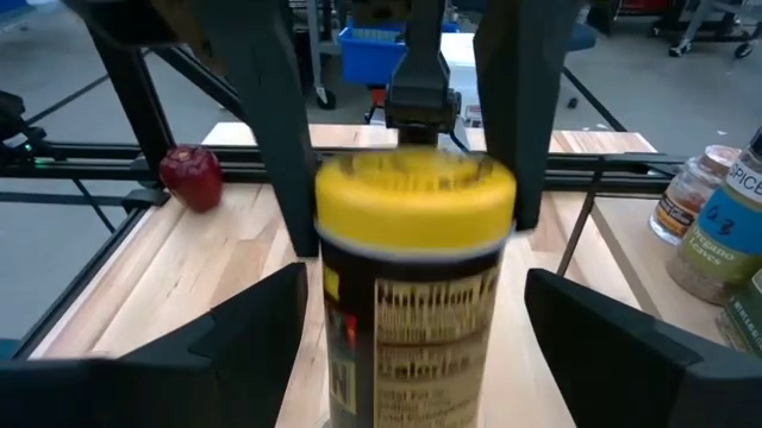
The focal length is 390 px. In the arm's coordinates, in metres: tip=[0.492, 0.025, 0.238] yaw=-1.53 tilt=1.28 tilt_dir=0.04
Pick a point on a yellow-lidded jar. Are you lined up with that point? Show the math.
Yellow-lidded jar: at (417, 202)
Spot straight below the gripper: (420, 282)
Offset right in the image ≈ -0.004 m
Offset up in the image ≈ -0.013 m, ignoring height (the point only appears above the landing spot because of the viewpoint)
Image right, in the arm's axes = (cos(yaw), sin(yaw)) = (cos(-1.53), sin(-1.53)) = (0.041, -0.999)
Image up, in the arm's axes = (-sin(yaw), cos(yaw)) = (0.999, 0.041)
Move = offset right × image right + offset up × image up = -0.004 × (0.041, -0.999) + (-0.013) × (0.999, 0.041) = (-0.013, 0.003) m
Goal = tip + move = (0.492, 0.025) + (-0.013, 0.003) = (0.479, 0.028) m
Distance to move = √((-0.013)² + 0.003²) = 0.013 m
Lined up (within 0.02 m)? 0.013 < 0.02, so yes
